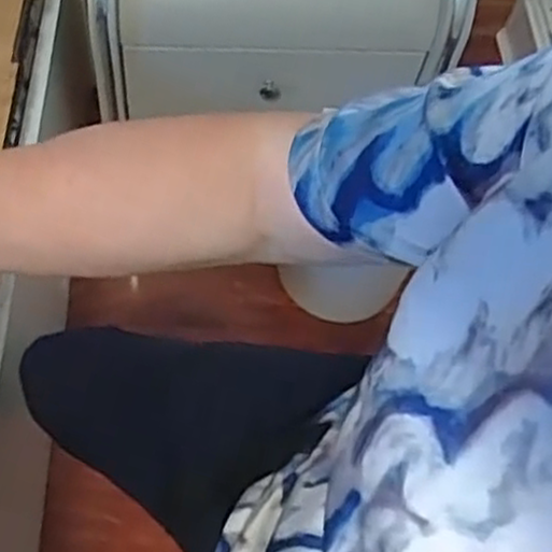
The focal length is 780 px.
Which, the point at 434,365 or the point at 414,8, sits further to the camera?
the point at 414,8

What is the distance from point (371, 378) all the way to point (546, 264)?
9.6 centimetres

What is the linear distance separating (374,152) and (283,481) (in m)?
0.24

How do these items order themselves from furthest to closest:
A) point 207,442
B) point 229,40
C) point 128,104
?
point 128,104 > point 229,40 > point 207,442

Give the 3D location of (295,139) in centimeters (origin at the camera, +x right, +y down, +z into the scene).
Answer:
(0.9, -6.7, 38.4)

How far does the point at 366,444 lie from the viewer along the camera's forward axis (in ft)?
1.12

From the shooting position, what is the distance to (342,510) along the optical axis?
35.0 centimetres

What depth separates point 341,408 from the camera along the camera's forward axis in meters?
0.54

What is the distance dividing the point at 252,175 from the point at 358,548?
0.17 metres

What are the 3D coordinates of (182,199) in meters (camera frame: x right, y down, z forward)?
(-0.046, -0.038, 0.383)

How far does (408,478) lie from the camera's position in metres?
0.32

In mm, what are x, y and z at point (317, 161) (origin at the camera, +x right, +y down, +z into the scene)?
(19, -54, 367)

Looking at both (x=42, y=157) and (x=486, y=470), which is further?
(x=42, y=157)

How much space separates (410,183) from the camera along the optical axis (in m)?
0.33

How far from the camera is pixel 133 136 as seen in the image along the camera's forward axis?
377mm

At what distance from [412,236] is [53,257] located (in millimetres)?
170

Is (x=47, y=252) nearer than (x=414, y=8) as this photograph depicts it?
Yes

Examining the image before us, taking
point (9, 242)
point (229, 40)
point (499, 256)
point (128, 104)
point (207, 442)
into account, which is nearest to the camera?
point (499, 256)

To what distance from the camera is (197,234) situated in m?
0.40

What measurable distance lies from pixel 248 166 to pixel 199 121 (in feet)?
0.11

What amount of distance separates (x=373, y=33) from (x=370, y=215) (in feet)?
2.45

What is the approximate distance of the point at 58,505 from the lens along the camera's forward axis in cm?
109.3

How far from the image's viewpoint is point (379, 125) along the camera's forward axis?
1.137 ft
